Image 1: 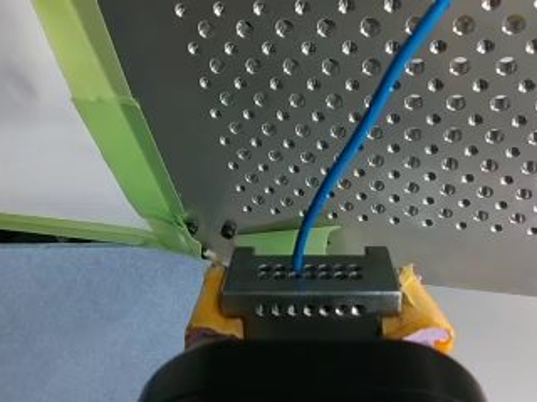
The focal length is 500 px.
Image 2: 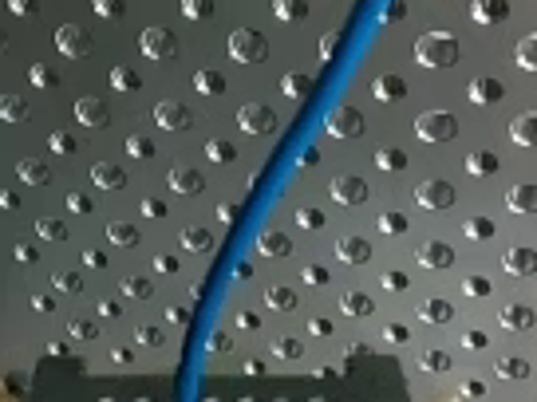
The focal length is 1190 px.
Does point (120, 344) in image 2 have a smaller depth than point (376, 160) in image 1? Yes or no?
No
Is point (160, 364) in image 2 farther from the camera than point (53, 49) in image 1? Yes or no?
Yes
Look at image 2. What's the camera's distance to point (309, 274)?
31.0 centimeters
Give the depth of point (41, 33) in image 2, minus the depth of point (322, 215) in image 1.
-6.5 centimeters
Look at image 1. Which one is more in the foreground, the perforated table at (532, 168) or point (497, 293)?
The perforated table at (532, 168)
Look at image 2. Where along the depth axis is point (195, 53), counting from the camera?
26.4 centimeters
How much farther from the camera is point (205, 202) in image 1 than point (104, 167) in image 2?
5.9 centimeters
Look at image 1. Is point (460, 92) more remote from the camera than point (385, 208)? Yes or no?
No
